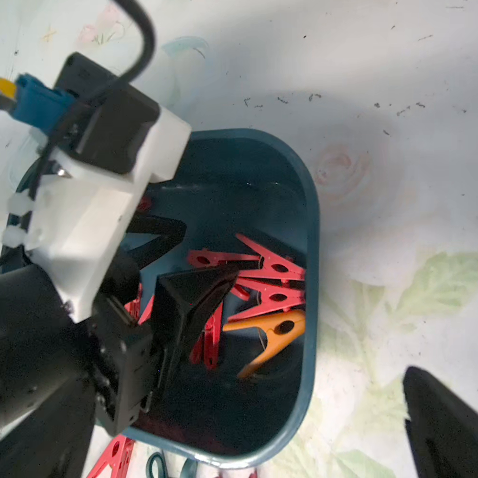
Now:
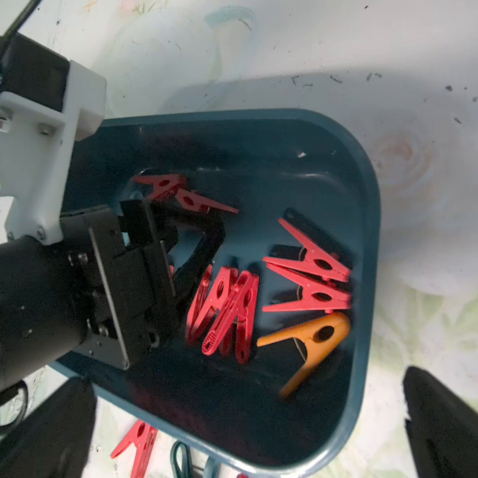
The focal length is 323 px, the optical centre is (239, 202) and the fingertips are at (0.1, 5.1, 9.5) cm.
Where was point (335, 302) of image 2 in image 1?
[290, 300]
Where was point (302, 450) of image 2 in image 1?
[262, 436]
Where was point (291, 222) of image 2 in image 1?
[248, 235]
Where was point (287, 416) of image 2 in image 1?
[249, 407]
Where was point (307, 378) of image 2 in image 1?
[263, 365]
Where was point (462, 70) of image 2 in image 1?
[386, 89]
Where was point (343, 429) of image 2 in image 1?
[298, 411]
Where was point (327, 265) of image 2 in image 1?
[284, 268]
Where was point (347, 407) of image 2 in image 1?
[301, 390]
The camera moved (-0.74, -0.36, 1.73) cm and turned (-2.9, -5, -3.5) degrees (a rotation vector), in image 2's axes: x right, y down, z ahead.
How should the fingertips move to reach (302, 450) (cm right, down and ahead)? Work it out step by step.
In image 1: (262, 436)
Lens distortion: small
With the camera's turn undone = (262, 436) rotated by (2.9, 5, 3.5) degrees = (276, 415)
Shift in y = 415 - 450 = -35 px
Pixels from centre = 415 - 202 = 213 px
Depth = (focal length · move down - pixels from centre · move ahead) / shift = (323 · (-0.36) - 213 · 1.73) / (-35) = (-116.28 - 368.49) / (-35) = -484.77 / (-35) = 13.9 cm
Right of the camera ≈ 2.7 cm
Down from the camera ≈ 10.0 cm
Offset = (right, down, depth) - fingertips = (2.7, 10.0, 13.9) - (0.1, 5.1, 9.5) = (2.6, 4.9, 4.4) cm
If I closed now, would that point be between the fingertips? no
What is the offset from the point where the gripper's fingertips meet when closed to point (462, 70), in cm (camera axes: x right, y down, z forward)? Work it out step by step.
In image 1: (386, 89)
Lens distortion: small
With the camera's turn undone = (386, 89) rotated by (2.9, 5, 3.5) degrees = (433, 75)
Shift in x = 433 - 462 = -29 px
Pixels from centre = 433 - 239 = 194 px
Depth = (focal length · move right - pixels from centre · move ahead) / shift = (323 · (-0.74) - 194 · 1.73) / (-29) = (-239.02 - 335.62) / (-29) = -574.64 / (-29) = 19.8 cm
Right of the camera ≈ 13.7 cm
Down from the camera ≈ -7.6 cm
Offset = (right, down, depth) - fingertips = (13.7, -7.6, 19.8) - (0.1, 5.1, 9.5) = (13.6, -12.7, 10.3) cm
If I closed now, would that point be between the fingertips? no
